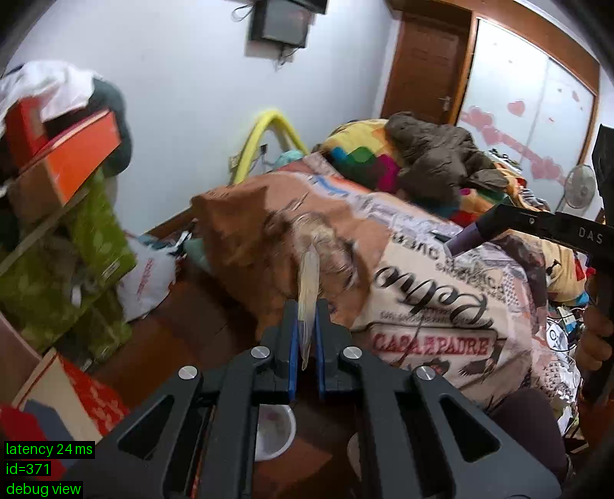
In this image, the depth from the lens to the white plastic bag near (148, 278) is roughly 71.1 cm.
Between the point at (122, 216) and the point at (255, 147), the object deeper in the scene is the point at (255, 147).
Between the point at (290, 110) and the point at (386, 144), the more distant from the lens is the point at (290, 110).
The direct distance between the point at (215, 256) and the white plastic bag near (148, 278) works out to 38.6 cm.
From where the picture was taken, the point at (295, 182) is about 54.9 cm away.
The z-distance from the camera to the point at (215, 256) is 56.7 cm.
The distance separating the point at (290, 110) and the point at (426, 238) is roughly 132.5 cm.
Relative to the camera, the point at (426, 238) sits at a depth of 52.9 cm.
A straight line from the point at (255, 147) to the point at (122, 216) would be 80.4 cm long.
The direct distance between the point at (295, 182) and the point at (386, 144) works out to 53.5 cm.
